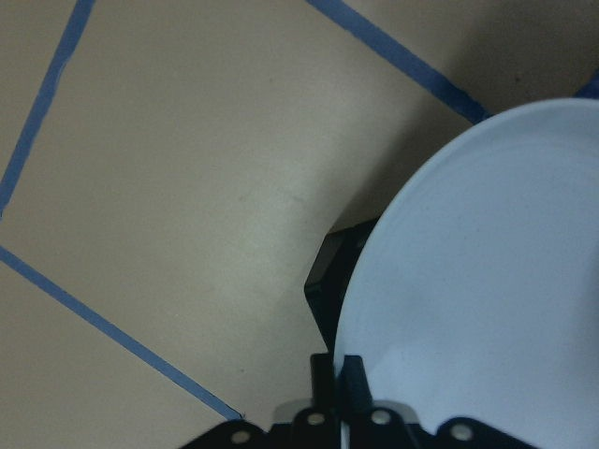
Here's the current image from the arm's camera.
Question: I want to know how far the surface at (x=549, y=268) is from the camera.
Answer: ~7.6 inches.

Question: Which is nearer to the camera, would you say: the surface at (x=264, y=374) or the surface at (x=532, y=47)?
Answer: The surface at (x=532, y=47).

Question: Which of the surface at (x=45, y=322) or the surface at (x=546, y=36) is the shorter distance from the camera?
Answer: The surface at (x=546, y=36).

